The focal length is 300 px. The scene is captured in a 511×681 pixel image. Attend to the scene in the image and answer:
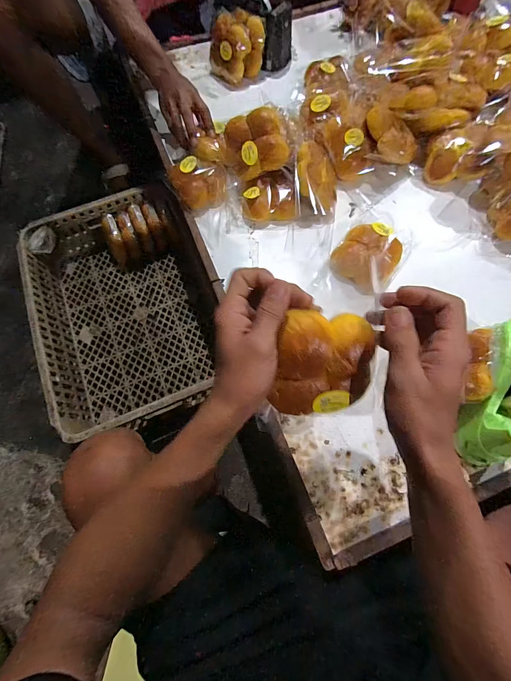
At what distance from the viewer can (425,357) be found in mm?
234

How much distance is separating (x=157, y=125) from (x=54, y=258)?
0.435 metres

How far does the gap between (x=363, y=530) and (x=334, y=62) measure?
972 mm

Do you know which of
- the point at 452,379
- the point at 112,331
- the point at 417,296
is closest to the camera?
the point at 452,379

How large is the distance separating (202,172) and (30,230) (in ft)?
1.580

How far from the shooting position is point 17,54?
2.602 ft

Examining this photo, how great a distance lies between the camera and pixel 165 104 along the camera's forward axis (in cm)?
59.0

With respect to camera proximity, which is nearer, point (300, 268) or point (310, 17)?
point (300, 268)

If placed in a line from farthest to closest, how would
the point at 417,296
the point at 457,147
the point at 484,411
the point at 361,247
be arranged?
1. the point at 457,147
2. the point at 361,247
3. the point at 484,411
4. the point at 417,296

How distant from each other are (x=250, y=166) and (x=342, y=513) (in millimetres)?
600

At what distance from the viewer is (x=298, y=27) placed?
828 millimetres

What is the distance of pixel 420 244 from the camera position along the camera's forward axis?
57.6cm

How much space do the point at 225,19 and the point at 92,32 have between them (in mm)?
359

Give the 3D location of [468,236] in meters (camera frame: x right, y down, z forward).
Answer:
(0.411, -0.200, 0.577)

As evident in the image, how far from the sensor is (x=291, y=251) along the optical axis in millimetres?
574

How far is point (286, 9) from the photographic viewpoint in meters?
0.672

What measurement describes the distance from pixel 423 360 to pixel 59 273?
3.016ft

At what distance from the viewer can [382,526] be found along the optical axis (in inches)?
16.74

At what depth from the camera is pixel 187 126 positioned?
22.75 inches

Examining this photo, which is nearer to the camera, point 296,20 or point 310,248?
point 310,248

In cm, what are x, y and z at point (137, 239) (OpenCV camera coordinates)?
(-32.5, -27.7, 82.7)

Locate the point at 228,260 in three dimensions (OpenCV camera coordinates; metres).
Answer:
(-0.051, -0.151, 0.567)

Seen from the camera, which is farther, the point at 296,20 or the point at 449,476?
the point at 296,20
